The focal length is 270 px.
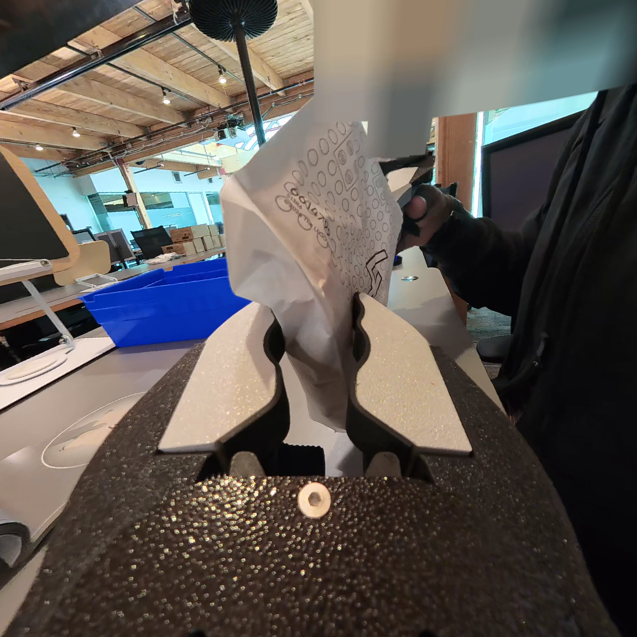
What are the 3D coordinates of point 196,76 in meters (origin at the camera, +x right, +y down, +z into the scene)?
(-2.205, -4.365, 4.820)

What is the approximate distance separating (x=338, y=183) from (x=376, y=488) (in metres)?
0.112

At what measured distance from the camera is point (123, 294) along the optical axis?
42.0 cm

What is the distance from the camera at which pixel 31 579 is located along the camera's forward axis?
0.159m

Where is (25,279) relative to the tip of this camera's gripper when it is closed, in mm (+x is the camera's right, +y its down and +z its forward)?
(-511, -57, 324)

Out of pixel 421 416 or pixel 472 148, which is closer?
pixel 421 416

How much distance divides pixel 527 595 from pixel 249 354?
0.077 meters

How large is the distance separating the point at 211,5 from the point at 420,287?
162.2 centimetres

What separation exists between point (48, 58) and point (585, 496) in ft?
20.348

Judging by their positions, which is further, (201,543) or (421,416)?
(421,416)

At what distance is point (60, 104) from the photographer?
4807 millimetres

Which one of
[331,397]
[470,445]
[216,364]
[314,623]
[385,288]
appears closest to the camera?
[314,623]

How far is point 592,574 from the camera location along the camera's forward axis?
16.0cm

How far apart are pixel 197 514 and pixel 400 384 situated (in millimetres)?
57

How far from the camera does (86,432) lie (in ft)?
0.890

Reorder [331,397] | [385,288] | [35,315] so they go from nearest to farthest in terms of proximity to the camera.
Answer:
[331,397] < [385,288] < [35,315]

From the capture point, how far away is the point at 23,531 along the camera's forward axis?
168 millimetres

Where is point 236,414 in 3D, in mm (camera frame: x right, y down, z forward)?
(-21, 24, 68)

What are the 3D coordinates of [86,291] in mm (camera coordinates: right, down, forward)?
(-1443, -166, 1662)

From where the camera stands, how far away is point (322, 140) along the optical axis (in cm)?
10.5

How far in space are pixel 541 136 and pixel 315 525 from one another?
92.8 cm

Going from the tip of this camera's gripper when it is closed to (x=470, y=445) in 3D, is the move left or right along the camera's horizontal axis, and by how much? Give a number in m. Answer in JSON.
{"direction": "right", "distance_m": 0.036}

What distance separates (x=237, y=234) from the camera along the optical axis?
8.3 cm

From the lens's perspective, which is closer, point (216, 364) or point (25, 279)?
point (216, 364)

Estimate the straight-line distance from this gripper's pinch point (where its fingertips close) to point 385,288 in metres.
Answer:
0.049

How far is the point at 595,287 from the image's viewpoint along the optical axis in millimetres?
175

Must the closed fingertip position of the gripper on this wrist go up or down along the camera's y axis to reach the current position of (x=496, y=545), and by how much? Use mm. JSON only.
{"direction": "down", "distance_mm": 49}
